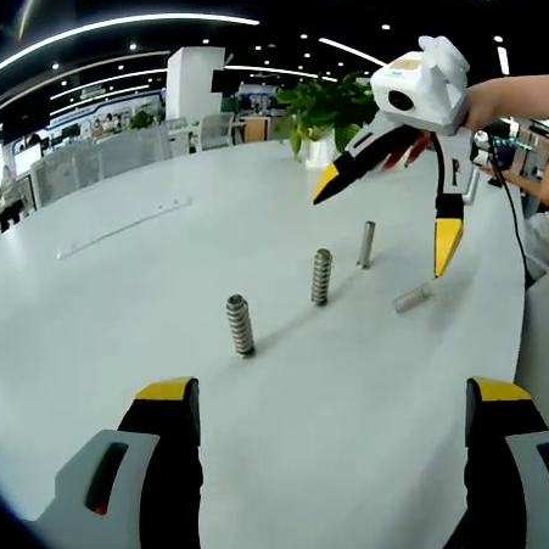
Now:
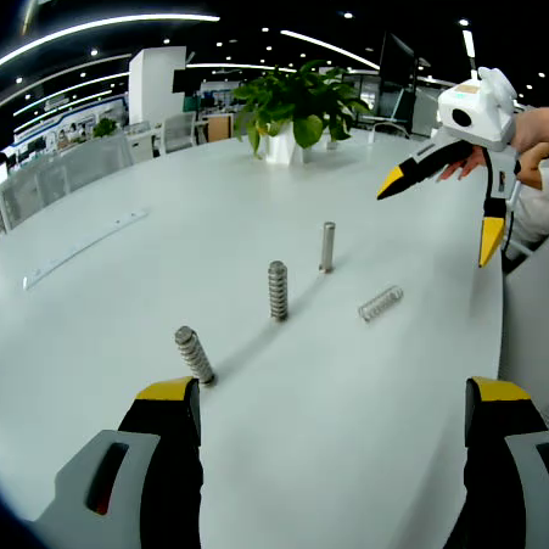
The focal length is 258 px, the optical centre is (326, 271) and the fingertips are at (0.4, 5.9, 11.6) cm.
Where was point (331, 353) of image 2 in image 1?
[365, 339]
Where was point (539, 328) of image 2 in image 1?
out of view
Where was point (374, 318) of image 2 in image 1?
[406, 311]
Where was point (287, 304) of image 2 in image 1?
[328, 291]
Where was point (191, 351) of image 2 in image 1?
[240, 318]
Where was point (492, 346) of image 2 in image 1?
[511, 349]
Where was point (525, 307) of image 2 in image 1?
[544, 317]
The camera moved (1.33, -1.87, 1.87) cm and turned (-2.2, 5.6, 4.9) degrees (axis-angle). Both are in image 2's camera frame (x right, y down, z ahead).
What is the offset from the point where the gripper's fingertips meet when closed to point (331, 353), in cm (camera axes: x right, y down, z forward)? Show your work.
Same point in image 1: (365, 339)
Lens distortion: small
Corrected for the turn = (365, 339) rotated by (2.2, -5.6, -4.9) degrees = (344, 325)
Disparity in y = 325 - 353 = -28 px
Pixels from centre = 325 - 271 = 54 px
Depth = (focal length * move down - pixels from centre * move ahead) / disparity = (258 * (-1.87) - 54 * 1.87) / (-28) = (-482.46 - 100.98) / (-28) = -583.44 / (-28) = 20.8 cm
Right of the camera ≈ 0.5 cm
Down from the camera ≈ 6.9 cm
Offset = (right, down, depth) - fingertips = (0.5, 6.9, 20.8) - (0.4, 5.9, 11.6) = (0.1, 1.0, 9.2) cm
Would the fingertips close on that exact spot? no
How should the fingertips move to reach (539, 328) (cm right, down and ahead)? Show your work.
Same point in image 1: out of view, so can't triangulate
Estimated depth ≈ 19.3 cm
Right of the camera ≈ 22.0 cm
Down from the camera ≈ 5.8 cm
Offset = (right, down, depth) - fingertips = (22.0, 5.8, 19.3) - (0.4, 5.9, 11.6) = (21.6, -0.1, 7.7) cm
Would the fingertips close on that exact spot? no
